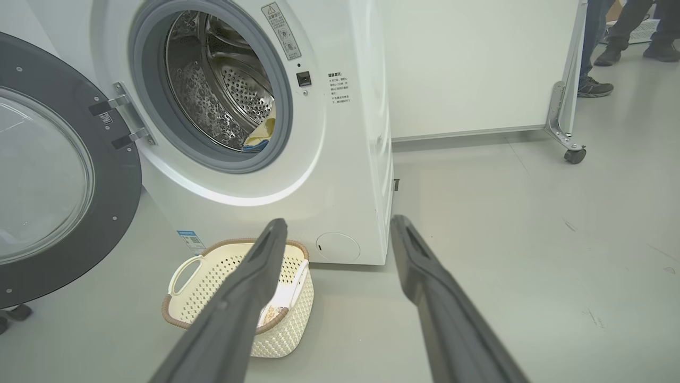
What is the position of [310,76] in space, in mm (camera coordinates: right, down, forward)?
(-43, -184, 422)

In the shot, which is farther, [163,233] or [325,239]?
[163,233]

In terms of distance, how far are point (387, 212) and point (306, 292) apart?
28.1 centimetres

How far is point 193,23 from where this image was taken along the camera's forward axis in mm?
670

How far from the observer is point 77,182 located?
0.47 meters

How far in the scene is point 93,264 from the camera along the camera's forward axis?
51.7cm

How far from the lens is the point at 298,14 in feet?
1.18

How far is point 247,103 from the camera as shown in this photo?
0.80m

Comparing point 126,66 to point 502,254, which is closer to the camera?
point 126,66

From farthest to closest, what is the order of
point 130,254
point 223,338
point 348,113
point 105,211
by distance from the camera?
point 130,254, point 105,211, point 348,113, point 223,338

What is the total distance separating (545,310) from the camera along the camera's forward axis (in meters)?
0.50

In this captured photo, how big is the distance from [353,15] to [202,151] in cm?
42.4

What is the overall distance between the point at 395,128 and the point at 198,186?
0.78 metres

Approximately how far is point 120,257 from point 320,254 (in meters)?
0.81

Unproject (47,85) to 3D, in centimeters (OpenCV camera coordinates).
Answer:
(-48.5, -17.6, 41.4)

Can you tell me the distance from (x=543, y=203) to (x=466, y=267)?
349 millimetres

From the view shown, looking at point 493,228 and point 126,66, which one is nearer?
point 126,66

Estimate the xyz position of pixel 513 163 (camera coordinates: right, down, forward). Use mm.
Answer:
(640, -98, 936)

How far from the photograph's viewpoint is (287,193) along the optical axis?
0.56m

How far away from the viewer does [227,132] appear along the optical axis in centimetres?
68.6

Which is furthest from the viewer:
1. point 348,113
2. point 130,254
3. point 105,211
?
point 130,254

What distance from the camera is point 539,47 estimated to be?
858 millimetres

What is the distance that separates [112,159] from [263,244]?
0.60 m
